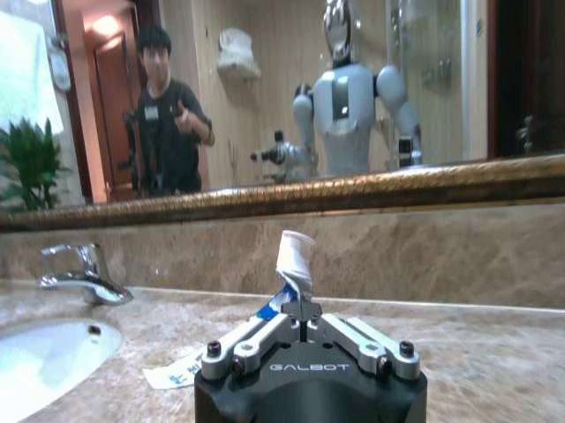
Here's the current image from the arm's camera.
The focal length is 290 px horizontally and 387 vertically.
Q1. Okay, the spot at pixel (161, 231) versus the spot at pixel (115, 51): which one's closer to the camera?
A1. the spot at pixel (161, 231)

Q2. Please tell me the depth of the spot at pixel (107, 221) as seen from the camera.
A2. ~79.8 cm

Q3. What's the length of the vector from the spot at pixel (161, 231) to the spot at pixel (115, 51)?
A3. ~217.0 cm

